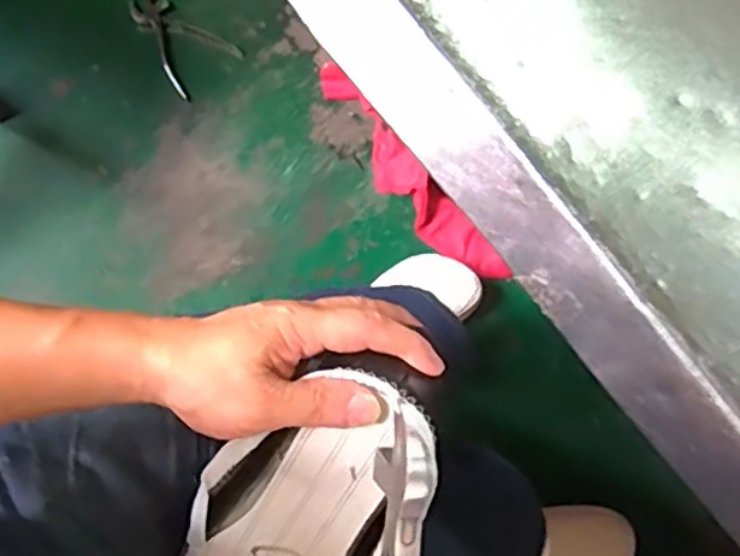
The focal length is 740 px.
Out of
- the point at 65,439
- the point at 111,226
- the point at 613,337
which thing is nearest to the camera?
the point at 613,337

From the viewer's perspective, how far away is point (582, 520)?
93.5cm

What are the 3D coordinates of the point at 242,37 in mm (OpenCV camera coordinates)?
(-196, -363, 1106)

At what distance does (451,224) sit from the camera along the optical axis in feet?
3.54

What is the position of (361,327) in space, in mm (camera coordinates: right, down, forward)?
(-6, 25, 376)

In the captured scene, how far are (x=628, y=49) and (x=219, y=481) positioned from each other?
319mm

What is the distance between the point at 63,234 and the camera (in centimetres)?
101.2

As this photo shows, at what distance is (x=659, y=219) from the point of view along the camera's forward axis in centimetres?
38.8

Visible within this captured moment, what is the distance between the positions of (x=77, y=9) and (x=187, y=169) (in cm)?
31.9

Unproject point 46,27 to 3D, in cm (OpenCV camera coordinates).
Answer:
(-49.7, -38.6, 107.7)

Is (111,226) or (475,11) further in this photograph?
(111,226)

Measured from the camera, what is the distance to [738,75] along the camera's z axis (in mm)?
409

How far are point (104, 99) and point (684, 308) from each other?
911 mm

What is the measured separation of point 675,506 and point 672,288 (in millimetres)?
707

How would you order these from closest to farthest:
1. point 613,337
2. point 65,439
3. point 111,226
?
point 613,337
point 65,439
point 111,226

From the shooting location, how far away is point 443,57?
1.292ft

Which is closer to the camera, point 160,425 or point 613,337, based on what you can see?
point 613,337

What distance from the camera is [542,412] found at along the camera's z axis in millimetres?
1075

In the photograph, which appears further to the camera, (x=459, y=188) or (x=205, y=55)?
(x=205, y=55)

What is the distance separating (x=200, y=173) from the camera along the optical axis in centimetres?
105.7

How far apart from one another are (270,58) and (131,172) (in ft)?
0.89

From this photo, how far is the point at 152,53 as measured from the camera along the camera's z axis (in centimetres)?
108.3

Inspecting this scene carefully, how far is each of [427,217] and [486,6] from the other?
67.0 centimetres
